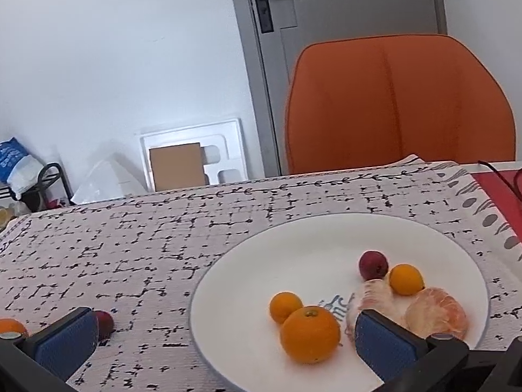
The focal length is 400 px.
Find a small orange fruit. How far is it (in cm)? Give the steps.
Pixel: (286, 302)
Edges: (271, 316), (295, 295)
Span in the image = sqrt((295 - 271)^2 + (316 - 295)^2) = 32 px
True span ≈ 2.3 cm
Distance = focal length * true span / span in the image = 400 * 2.3 / 32 = 28.7 cm
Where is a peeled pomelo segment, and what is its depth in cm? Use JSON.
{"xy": [432, 312], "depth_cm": 22.2}
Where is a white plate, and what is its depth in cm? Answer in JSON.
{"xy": [310, 256], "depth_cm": 33.6}
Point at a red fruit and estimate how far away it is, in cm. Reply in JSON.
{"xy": [373, 263], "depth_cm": 29.9}
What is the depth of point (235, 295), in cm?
30.6
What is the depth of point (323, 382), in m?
0.231
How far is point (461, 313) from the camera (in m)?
0.208
